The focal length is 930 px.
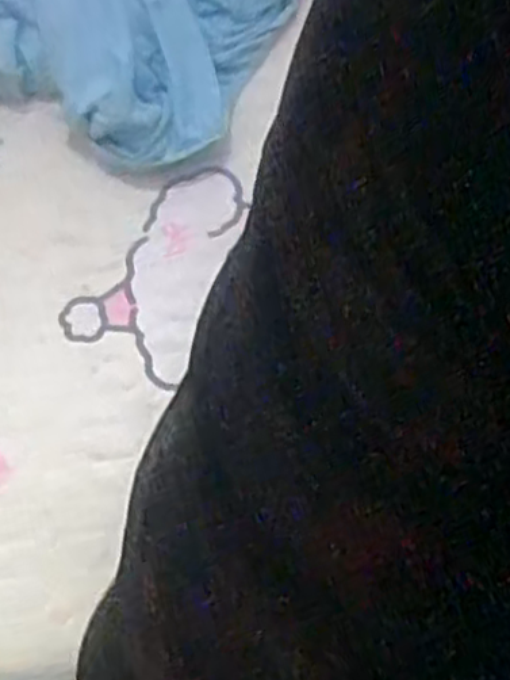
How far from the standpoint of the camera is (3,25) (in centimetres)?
70.0

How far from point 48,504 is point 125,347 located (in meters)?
0.118

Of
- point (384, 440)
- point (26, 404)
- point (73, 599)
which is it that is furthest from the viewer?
point (26, 404)

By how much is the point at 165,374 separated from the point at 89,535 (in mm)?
119

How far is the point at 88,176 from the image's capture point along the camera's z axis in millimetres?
677

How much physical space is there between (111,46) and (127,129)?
0.203 feet

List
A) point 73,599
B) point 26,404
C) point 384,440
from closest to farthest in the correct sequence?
point 384,440, point 73,599, point 26,404

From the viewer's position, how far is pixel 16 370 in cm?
63.8

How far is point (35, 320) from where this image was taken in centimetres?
64.9

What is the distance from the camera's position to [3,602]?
0.574m

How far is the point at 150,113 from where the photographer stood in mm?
668

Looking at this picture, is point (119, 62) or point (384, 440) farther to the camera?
point (119, 62)

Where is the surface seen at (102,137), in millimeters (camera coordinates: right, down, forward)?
(-108, -142, 659)

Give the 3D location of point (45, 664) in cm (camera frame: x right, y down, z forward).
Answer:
(-12.8, 19.8, 56.0)

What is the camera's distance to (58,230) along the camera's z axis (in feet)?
2.169

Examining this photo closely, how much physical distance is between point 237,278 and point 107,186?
1.267 feet

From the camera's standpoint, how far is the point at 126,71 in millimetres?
670

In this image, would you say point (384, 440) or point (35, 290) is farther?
point (35, 290)

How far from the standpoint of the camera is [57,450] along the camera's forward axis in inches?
24.12

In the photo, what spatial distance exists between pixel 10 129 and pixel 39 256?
4.37 inches

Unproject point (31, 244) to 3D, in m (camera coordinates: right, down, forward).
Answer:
(-0.158, -0.067, 0.661)

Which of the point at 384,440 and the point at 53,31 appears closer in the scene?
the point at 384,440

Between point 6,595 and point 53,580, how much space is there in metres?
0.031
